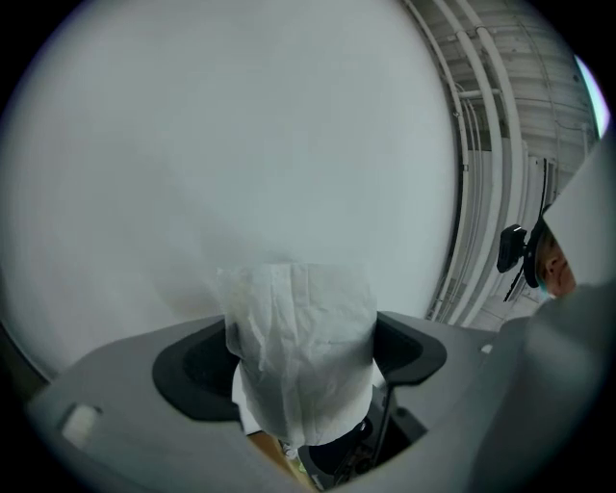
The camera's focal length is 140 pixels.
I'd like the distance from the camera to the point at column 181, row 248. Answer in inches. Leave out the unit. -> 6.0
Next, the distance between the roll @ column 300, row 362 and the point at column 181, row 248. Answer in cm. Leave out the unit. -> 19.3
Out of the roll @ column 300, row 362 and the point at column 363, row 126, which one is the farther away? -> point at column 363, row 126
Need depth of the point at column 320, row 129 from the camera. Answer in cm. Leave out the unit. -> 20.2
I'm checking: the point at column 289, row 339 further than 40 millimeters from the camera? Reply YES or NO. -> YES
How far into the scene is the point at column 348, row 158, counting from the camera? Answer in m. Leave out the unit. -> 0.245
